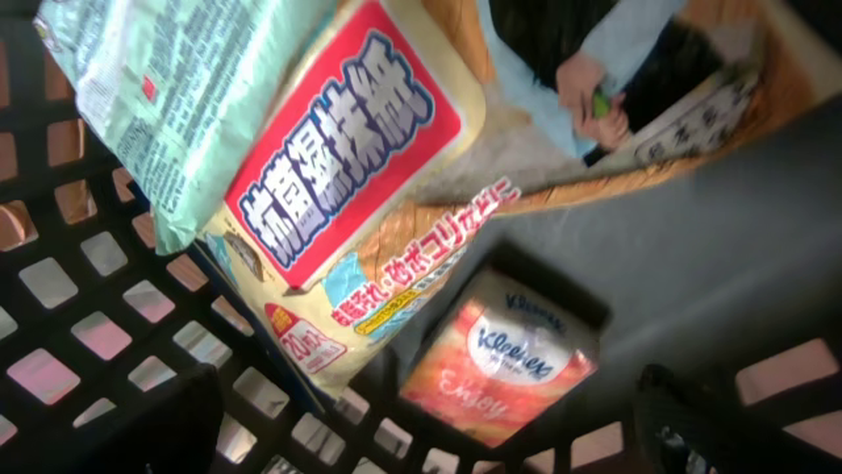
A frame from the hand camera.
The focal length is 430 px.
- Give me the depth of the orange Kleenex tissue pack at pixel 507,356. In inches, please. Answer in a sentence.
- Along the camera's viewing axis, the orange Kleenex tissue pack at pixel 507,356 is 6.1in out.
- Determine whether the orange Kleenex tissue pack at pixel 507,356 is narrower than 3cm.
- No
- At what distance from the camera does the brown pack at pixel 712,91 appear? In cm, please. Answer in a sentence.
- Seen from the camera, the brown pack at pixel 712,91 lies at a depth of 8.4cm.
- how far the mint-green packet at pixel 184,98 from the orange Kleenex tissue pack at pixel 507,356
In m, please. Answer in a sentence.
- The orange Kleenex tissue pack at pixel 507,356 lies at a distance from the mint-green packet at pixel 184,98 of about 0.130m.
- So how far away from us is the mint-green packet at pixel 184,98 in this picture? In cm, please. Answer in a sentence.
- The camera sees the mint-green packet at pixel 184,98 at a depth of 10.7cm.
